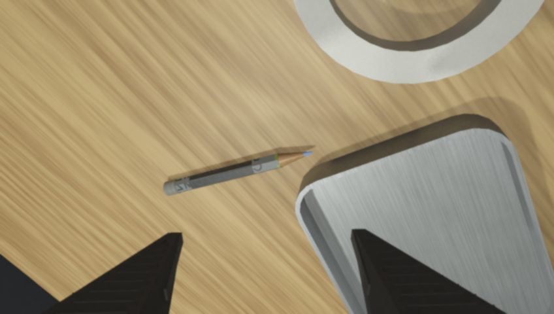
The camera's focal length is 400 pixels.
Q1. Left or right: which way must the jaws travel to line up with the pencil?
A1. Going by the photo, left.

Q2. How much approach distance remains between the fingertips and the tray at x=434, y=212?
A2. 8.0 centimetres forward.

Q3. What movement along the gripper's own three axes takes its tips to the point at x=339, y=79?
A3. You'd move 3.8 centimetres to the right, 2.1 centimetres up and 9.7 centimetres forward.

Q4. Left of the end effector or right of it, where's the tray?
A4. My answer: right.

